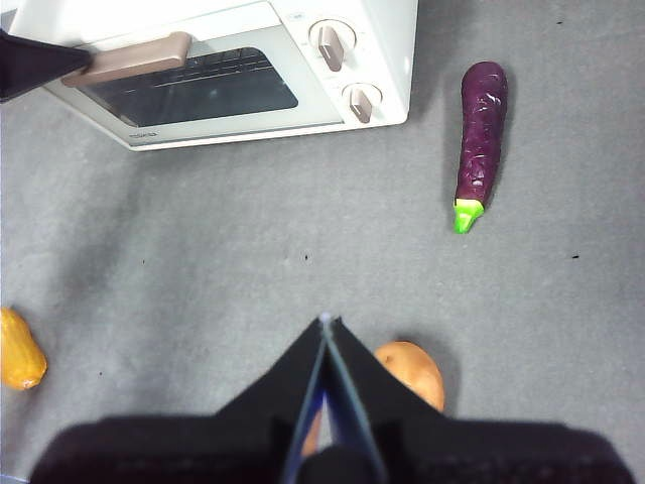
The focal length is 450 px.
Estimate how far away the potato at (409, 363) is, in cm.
34.6
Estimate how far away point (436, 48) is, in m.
0.507
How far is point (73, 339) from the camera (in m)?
0.556
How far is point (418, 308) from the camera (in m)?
0.419
